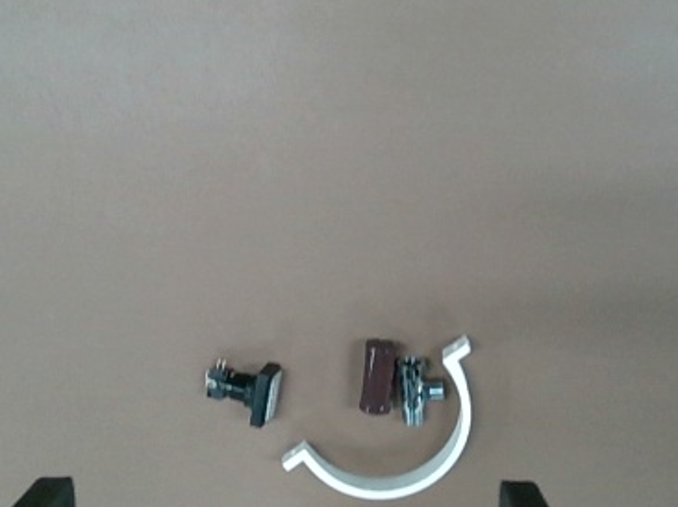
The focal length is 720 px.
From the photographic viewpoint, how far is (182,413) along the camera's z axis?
0.658 metres

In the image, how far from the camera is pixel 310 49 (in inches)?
23.07

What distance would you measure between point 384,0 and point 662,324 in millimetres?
363

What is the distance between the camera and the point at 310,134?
23.65 inches

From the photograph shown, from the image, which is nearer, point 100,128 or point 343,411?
point 100,128

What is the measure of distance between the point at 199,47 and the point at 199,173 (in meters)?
0.104

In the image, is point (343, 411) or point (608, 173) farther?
point (343, 411)

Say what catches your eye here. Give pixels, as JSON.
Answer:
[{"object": "white C-shaped ring", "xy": [408, 456]}]

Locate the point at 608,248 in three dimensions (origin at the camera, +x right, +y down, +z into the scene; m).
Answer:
(0.229, -0.004, 0.611)

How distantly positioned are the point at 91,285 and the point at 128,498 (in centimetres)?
21.0

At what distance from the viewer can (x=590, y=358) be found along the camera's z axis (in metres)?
0.631

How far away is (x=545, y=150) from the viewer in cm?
59.6

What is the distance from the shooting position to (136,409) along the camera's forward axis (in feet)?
2.164

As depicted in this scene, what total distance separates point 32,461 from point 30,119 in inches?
12.62

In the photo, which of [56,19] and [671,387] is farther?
[671,387]

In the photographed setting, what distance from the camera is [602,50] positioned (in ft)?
1.893

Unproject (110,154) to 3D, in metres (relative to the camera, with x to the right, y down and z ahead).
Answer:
(-0.196, -0.085, 0.611)

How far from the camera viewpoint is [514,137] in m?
0.594
